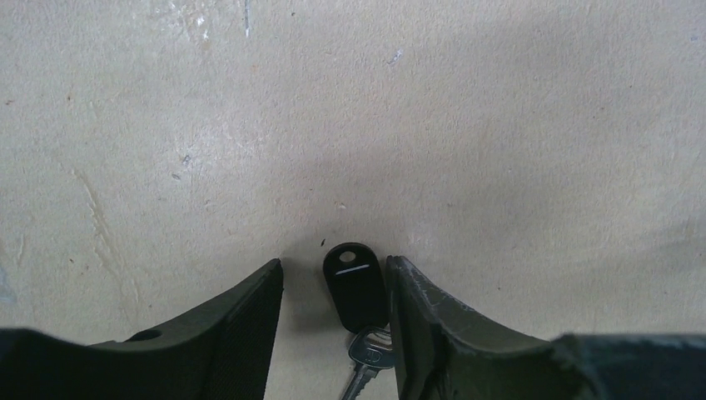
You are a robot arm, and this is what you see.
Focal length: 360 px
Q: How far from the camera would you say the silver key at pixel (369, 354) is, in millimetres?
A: around 158 mm
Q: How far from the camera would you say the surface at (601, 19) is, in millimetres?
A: around 136 mm
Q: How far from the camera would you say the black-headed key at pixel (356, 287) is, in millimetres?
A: around 150 mm
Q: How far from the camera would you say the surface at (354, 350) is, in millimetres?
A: around 158 mm
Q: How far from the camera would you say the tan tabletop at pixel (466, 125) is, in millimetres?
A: around 142 mm
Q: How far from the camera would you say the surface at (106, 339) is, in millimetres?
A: around 154 mm
